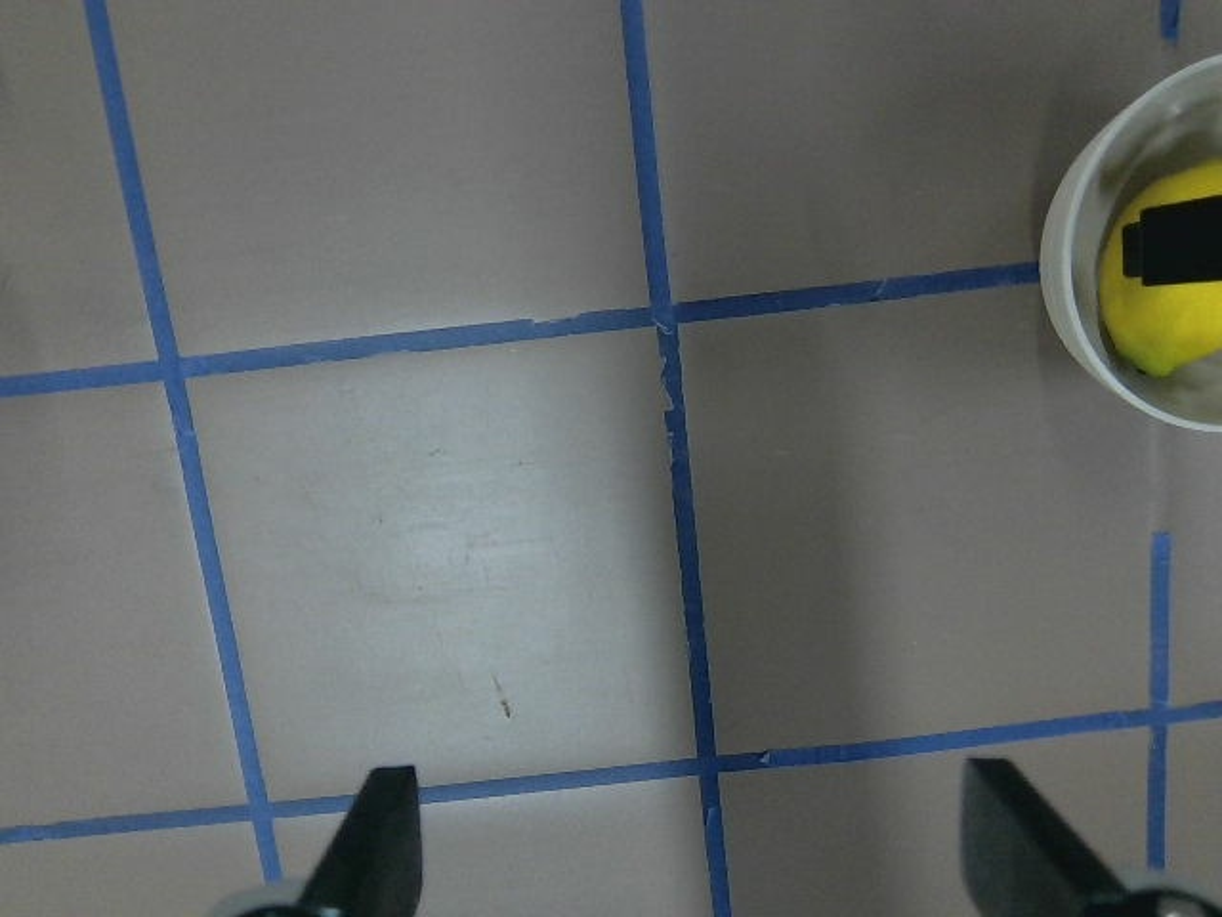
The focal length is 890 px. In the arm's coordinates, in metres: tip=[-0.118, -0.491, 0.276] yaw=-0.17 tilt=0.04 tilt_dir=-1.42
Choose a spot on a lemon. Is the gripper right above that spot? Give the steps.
Lemon: pixel (1159, 325)
Where the gripper would land: (637, 488)
Gap right in the image ≈ 0.222 m
Gap up in the image ≈ 0.077 m
Image right, in the arm's axes = (cos(yaw), sin(yaw)) = (cos(-0.17), sin(-0.17)) = (0.986, -0.169)
Image up, in the arm's axes = (-sin(yaw), cos(yaw)) = (0.169, 0.986)
Move = gap right * image right + gap up * image up = 0.222 * (0.986, -0.169) + 0.077 * (0.169, 0.986) = (0.232, 0.038) m
Goal = tip + move = (-0.118, -0.491) + (0.232, 0.038) = (0.114, -0.453) m
Length of the move = sqrt(0.232^2 + 0.038^2) = 0.235 m
Lined up (within 0.02 m)? 0.235 >= 0.02, so no
